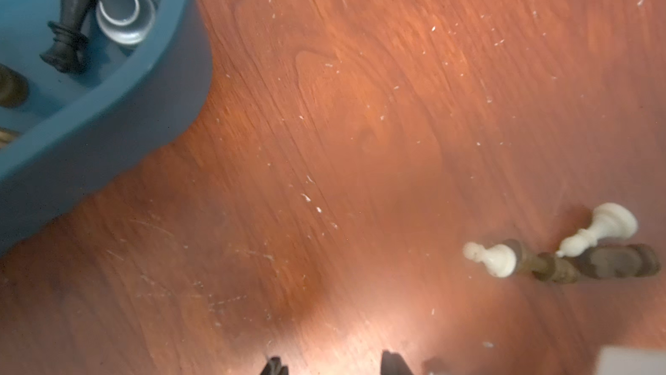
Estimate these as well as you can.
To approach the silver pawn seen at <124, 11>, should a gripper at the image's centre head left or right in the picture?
left
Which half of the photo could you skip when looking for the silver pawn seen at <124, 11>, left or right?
right
